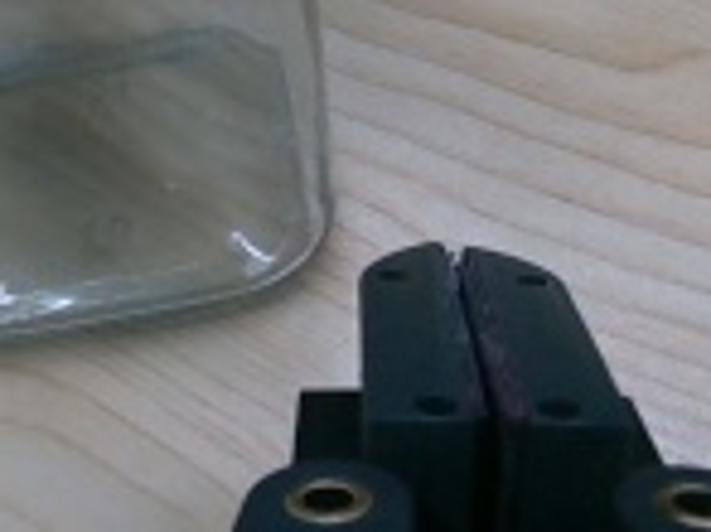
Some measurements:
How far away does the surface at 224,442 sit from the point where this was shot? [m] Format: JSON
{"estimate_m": 0.142}
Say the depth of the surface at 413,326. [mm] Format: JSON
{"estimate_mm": 92}
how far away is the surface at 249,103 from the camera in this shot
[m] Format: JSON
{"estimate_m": 0.129}
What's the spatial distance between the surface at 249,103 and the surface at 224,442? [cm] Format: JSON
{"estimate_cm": 4.6}
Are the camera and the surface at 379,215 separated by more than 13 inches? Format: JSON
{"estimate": false}
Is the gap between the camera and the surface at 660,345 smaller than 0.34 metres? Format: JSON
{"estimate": true}
